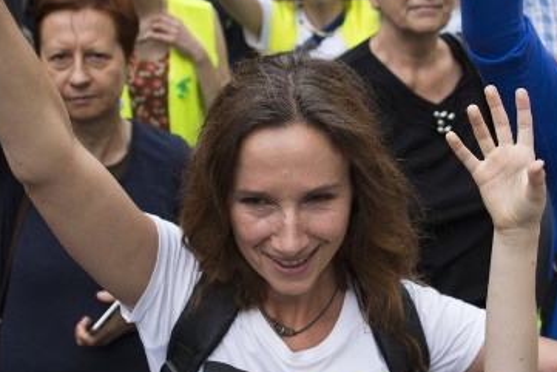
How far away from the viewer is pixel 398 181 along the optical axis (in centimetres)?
190

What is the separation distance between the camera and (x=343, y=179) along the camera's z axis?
179 cm

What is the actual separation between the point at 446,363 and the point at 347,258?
29 cm

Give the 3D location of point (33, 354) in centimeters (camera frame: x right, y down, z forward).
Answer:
(-60, 41, 237)

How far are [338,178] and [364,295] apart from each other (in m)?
0.26

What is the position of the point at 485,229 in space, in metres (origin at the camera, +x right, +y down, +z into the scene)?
(0.64, 0.13, 2.79)

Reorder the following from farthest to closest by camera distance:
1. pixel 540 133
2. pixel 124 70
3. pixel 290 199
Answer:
pixel 124 70 → pixel 540 133 → pixel 290 199

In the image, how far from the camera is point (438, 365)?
6.04 ft

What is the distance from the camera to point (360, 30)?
13.2 feet

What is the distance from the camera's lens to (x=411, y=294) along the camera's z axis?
1.88 metres

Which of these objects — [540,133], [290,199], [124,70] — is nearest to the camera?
[290,199]

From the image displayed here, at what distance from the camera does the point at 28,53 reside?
1.60 m

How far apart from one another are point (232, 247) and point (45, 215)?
36 cm

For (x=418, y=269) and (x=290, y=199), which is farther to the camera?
(x=418, y=269)

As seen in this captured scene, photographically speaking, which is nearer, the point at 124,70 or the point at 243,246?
the point at 243,246

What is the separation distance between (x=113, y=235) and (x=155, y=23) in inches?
76.5

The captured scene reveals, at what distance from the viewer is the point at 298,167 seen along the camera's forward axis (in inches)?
67.9

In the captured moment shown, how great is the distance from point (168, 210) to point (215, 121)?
705 millimetres

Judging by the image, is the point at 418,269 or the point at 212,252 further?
the point at 418,269

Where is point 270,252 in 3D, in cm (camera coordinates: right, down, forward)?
(-1, 12, 173)

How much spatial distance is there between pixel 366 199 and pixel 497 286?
356mm

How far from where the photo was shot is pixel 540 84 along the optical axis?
2.00 meters

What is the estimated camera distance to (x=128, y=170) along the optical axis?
2.51 meters
